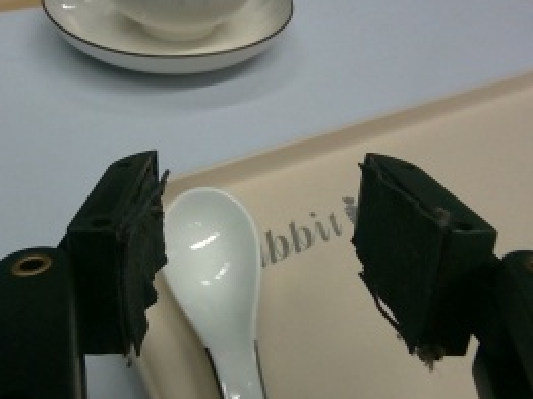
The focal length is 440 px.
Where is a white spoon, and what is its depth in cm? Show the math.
Location: (220, 281)
Endpoints: (209, 187), (217, 375)
Size in the image = sqrt((217 - 209)**2 + (375 - 187)**2) = 188 px
True size ~ 7.8 cm
Depth = focal length * true size / size in the image = 440 * 7.8 / 188 = 18.3 cm
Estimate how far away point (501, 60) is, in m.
0.358
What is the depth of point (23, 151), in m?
0.244
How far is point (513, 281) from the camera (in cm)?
6.6
